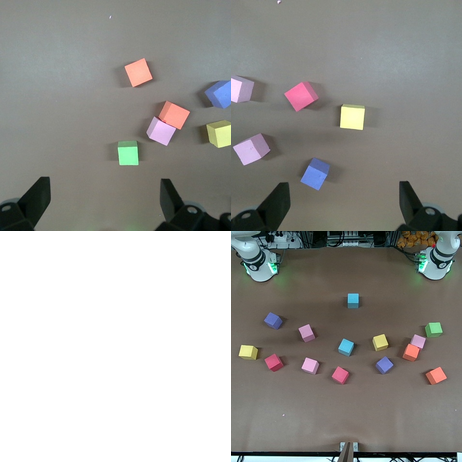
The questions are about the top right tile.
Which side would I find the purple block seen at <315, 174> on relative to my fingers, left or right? left
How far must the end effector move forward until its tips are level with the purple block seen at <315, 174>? around 14.1 inches
